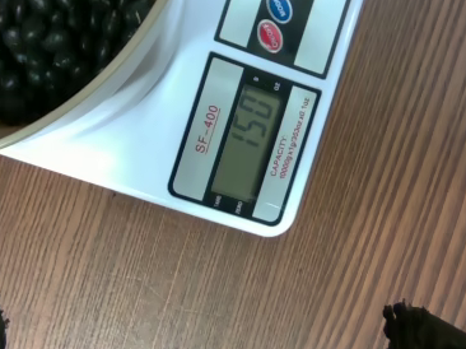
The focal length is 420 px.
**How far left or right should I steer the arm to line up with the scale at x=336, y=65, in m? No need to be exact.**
0.06 meters to the right

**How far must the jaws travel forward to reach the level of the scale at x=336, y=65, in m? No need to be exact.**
0.13 meters

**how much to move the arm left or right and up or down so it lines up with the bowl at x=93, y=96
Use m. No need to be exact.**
0.03 meters to the left / 0.04 meters up

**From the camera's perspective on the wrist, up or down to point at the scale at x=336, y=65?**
Up

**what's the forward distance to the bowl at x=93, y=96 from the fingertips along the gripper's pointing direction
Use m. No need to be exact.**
0.04 meters

